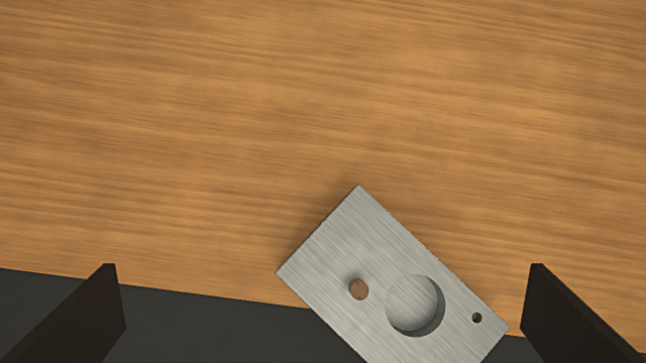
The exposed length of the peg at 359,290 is 1.1 centimeters.
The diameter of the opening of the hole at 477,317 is 0.6 centimeters.
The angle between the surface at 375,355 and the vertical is 90°.
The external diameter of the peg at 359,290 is 1.1 centimeters.
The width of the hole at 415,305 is 3.7 centimeters.
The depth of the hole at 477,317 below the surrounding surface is 0.8 centimeters.
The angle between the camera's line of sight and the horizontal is 84°.
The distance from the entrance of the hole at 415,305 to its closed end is 1.4 centimeters.
